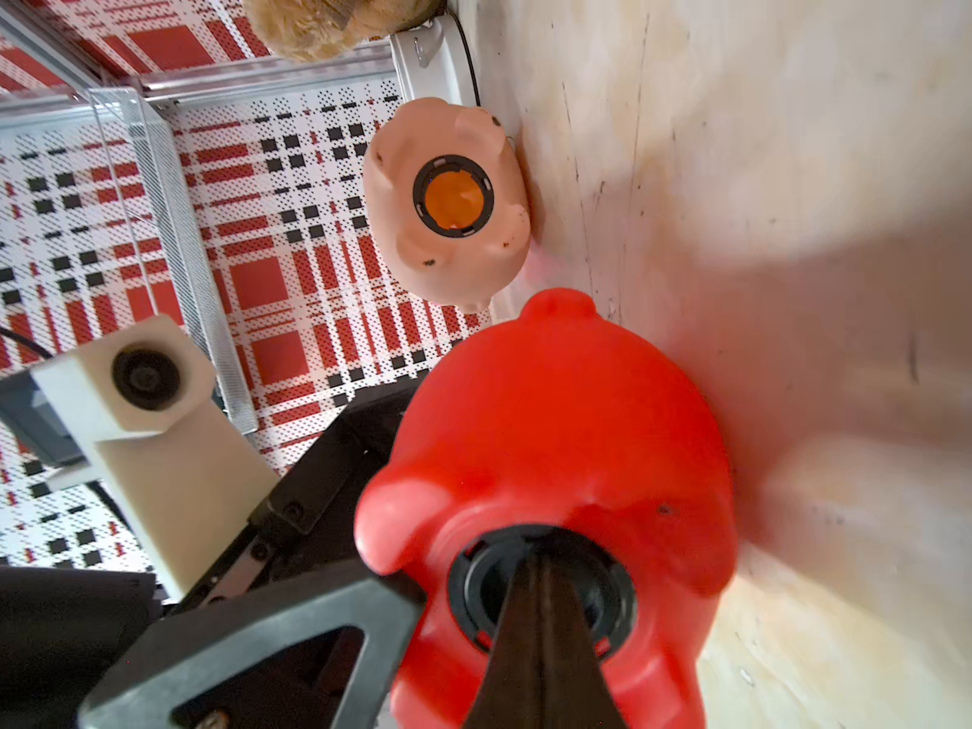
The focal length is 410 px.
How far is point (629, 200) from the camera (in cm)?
14.6
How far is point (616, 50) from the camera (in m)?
0.130
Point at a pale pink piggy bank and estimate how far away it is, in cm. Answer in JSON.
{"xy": [443, 175], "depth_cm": 23.5}
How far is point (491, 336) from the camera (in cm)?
11.8
